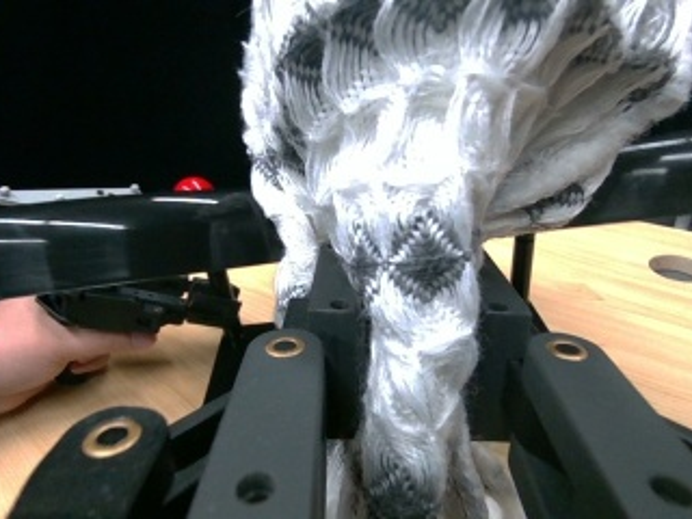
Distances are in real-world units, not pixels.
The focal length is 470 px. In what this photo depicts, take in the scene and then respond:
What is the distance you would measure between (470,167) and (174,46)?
131.3 cm

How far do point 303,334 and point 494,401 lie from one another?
3.6 cm

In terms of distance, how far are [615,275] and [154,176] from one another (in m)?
1.137

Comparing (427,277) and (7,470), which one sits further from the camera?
(7,470)

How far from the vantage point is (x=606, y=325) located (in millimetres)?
381

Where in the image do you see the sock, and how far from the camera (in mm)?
(442, 141), 72 mm

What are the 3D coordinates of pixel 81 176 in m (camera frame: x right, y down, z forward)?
(-0.617, -0.194, 1.104)

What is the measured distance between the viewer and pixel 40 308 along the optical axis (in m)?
0.322

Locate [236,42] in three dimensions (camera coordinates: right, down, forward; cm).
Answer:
(-30.4, -60.7, 131.5)

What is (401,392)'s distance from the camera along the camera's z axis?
0.233 ft

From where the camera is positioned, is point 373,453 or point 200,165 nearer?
point 373,453

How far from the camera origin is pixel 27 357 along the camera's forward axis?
0.323m

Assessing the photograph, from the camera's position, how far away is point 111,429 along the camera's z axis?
0.061 metres

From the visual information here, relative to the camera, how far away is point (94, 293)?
1.050 ft

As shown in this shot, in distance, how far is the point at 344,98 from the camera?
78 mm

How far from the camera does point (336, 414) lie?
82 millimetres

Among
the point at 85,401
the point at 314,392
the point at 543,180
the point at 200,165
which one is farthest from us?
the point at 200,165

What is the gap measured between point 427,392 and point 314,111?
0.050 metres
